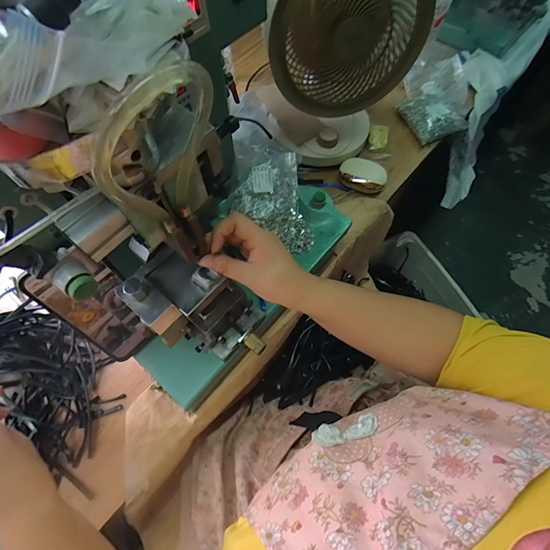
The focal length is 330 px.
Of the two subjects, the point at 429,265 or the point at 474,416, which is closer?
the point at 474,416

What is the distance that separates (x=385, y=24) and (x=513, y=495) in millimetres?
540

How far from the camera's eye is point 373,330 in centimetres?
34.9

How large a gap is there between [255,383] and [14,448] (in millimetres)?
368

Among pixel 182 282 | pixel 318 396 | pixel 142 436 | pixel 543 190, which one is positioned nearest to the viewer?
pixel 182 282

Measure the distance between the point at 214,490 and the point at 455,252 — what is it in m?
1.360

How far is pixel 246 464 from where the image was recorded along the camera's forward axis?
459mm

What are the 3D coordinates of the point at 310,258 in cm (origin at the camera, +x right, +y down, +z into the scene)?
(5.2, -2.4, 49.1)

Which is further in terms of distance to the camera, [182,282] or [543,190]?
[543,190]

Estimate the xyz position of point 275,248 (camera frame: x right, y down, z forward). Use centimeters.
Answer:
(0.0, -2.6, 31.7)

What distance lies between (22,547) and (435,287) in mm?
1163

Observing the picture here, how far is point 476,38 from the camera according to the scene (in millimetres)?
769

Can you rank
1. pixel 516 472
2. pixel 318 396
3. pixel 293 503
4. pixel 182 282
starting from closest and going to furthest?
pixel 516 472, pixel 293 503, pixel 182 282, pixel 318 396

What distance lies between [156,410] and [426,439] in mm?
345

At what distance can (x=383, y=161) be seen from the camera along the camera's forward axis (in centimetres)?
65.2

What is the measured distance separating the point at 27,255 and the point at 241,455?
1.278 ft

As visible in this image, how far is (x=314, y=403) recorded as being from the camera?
21.48 inches

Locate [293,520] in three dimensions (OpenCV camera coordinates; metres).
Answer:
(0.014, 0.188, 0.251)

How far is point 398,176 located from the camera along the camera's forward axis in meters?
0.629

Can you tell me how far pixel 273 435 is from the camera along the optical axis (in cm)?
47.5

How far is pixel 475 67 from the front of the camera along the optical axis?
738mm

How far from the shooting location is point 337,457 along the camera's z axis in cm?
29.4

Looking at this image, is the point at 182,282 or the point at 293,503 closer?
the point at 293,503
